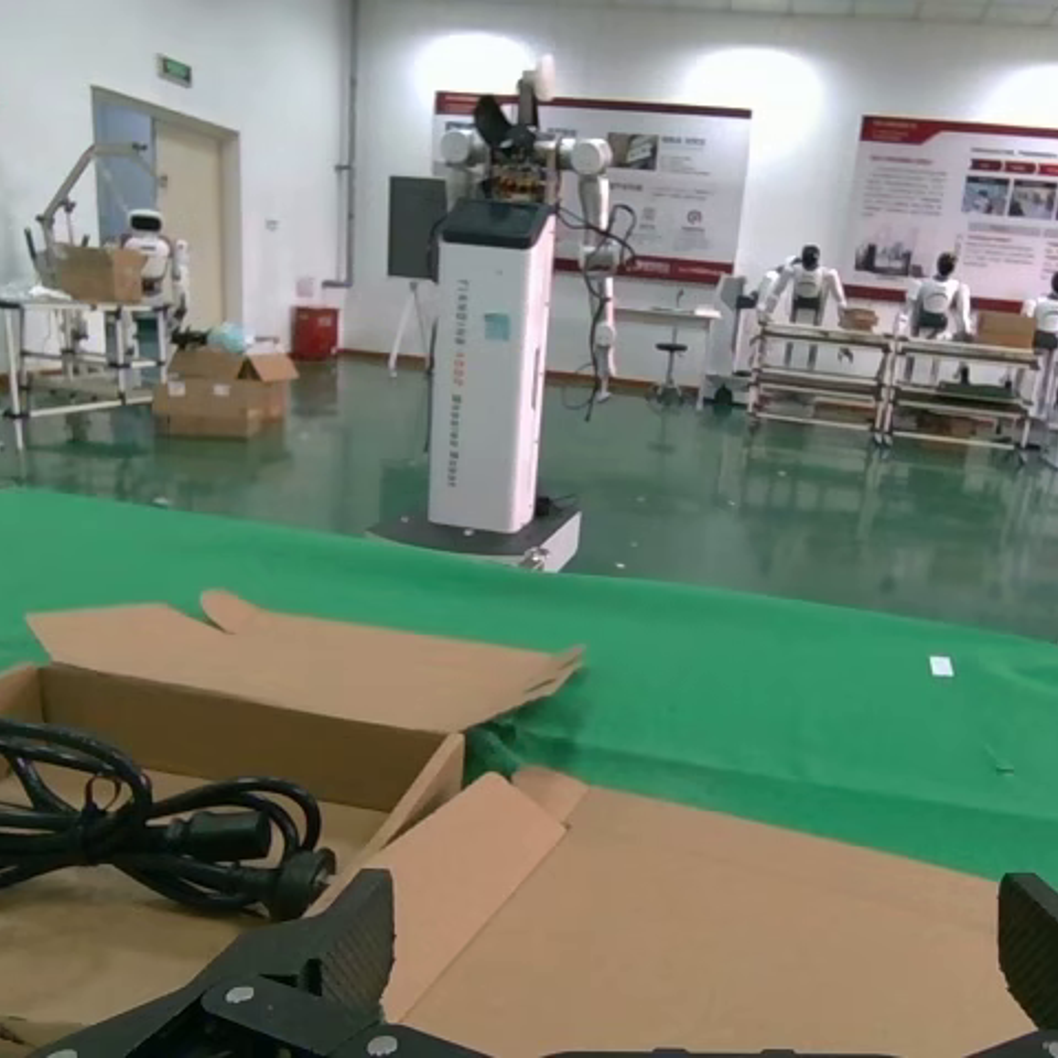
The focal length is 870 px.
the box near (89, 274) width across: 0.3 m
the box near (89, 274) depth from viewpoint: 4.8 m
